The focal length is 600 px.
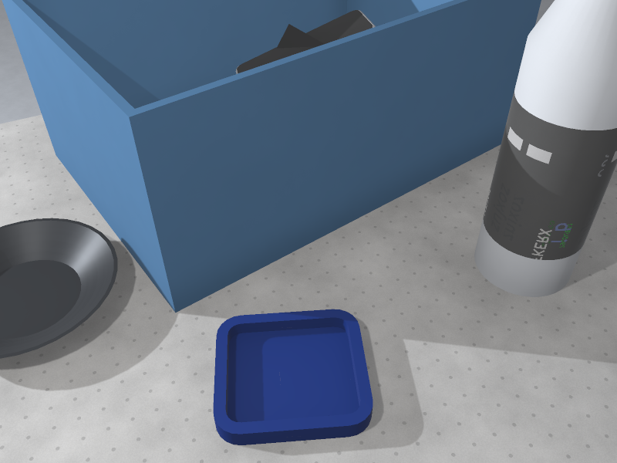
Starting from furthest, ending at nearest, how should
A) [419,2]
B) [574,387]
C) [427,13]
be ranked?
1. [419,2]
2. [427,13]
3. [574,387]

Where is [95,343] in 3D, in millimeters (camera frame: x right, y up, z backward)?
(-154, -81, -435)

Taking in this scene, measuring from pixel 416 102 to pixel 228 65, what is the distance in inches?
10.32

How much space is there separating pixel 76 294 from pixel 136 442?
0.461 ft

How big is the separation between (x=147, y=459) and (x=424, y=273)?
0.811 feet

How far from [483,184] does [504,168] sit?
152 mm

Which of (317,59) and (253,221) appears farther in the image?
(253,221)

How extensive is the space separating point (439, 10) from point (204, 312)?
0.29m

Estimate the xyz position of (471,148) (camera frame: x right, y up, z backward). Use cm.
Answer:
(15.9, 8.1, -58.8)

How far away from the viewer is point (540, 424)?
1.260 feet

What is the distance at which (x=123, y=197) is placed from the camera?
43.7 cm

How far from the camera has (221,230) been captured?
0.44 meters

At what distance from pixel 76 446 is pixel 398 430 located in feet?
0.66

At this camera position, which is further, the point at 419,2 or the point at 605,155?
the point at 419,2

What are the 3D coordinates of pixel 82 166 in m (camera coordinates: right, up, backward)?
(-0.193, 0.056, -0.517)

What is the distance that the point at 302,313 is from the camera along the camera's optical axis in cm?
43.6

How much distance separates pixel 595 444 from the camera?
374 mm

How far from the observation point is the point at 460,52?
1.626 ft

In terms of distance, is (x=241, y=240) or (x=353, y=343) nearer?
(x=353, y=343)

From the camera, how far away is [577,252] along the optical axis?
445 mm

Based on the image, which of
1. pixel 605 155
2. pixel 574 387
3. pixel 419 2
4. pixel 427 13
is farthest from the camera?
pixel 419 2

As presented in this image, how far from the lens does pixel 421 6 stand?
63.2 centimetres

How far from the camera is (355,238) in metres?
0.52
